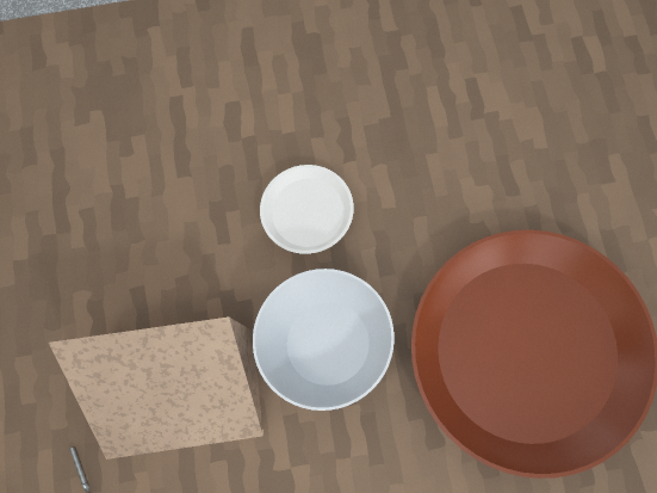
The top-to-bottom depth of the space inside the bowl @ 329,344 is 3 cm.
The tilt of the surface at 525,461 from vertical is 44°.
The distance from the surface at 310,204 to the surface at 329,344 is 11 cm.
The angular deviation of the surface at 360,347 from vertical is 90°.
